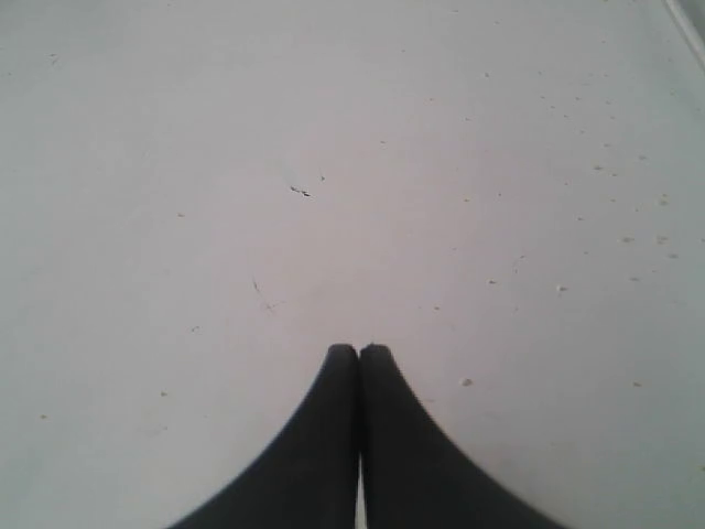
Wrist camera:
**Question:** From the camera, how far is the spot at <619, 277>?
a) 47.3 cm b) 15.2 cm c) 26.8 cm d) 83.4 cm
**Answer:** c

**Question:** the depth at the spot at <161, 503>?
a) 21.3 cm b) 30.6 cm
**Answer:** a

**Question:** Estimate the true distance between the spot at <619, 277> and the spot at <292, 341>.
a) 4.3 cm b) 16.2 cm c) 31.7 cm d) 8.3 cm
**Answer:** b

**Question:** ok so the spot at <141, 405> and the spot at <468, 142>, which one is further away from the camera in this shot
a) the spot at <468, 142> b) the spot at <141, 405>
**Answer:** a

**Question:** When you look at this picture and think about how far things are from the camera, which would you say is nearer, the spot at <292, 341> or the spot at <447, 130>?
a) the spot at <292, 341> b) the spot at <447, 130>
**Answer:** a

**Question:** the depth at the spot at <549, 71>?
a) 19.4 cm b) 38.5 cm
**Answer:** b

